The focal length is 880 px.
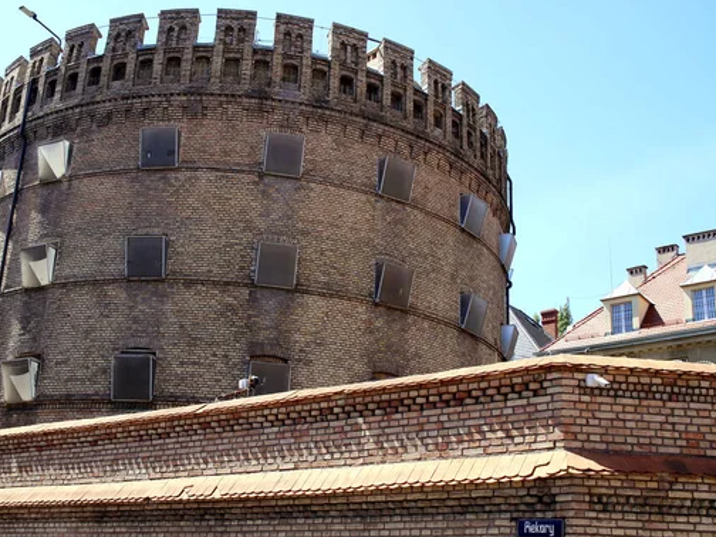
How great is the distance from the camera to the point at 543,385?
30.1 feet

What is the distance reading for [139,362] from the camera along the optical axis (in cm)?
1986

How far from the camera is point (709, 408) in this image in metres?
9.18

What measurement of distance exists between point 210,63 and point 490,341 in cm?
1079

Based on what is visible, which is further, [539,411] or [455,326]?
[455,326]

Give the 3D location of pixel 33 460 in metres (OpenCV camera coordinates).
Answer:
(-5.24, 3.11, 14.05)

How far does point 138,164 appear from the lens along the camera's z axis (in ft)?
71.0

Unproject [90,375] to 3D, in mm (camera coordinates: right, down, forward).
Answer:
(-6135, 2457, 19987)

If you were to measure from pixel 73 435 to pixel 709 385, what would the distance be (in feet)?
30.2

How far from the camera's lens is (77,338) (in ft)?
67.0

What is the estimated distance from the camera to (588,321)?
1186 inches

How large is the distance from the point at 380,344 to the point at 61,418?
25.0 feet

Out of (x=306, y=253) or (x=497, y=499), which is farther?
(x=306, y=253)

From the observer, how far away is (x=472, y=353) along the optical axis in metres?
23.8

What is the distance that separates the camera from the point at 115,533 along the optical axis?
12.4 m

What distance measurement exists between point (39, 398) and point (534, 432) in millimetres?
14518

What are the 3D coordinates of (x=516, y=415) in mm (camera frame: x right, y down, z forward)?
(1665, 1546, 9294)

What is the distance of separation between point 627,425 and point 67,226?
53.4 ft

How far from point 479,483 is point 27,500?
7905 mm

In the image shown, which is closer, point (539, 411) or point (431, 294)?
point (539, 411)

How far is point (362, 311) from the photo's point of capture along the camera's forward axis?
21399 mm
